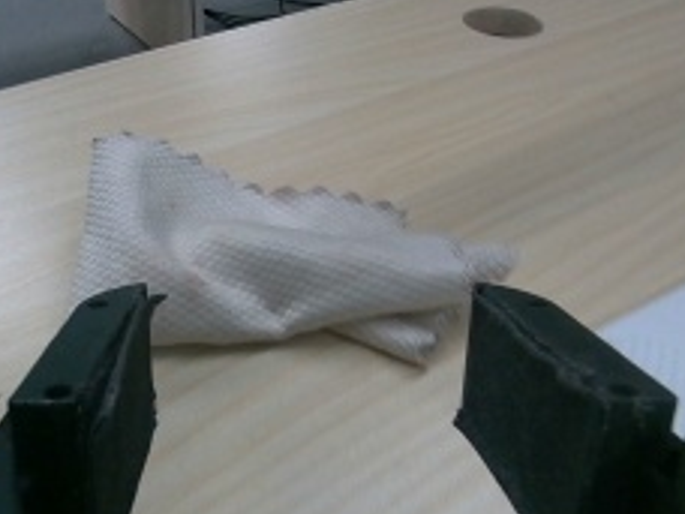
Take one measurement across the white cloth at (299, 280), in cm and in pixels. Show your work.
True span ≈ 12.7 cm
Edge pixels: (86, 223), (448, 321)
Apparent span = sqrt((448 - 86)^2 + (321 - 223)^2) = 375 px
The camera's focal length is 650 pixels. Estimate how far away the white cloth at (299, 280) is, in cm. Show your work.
Distance = focal length * true span / apparent span = 650 * 12.7 / 375 = 22.0 cm
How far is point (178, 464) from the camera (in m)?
0.19
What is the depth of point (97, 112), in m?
0.34
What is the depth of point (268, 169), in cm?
29.7
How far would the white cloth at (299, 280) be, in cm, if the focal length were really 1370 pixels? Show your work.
Distance = focal length * true span / apparent span = 1370 * 12.7 / 375 = 46.4 cm
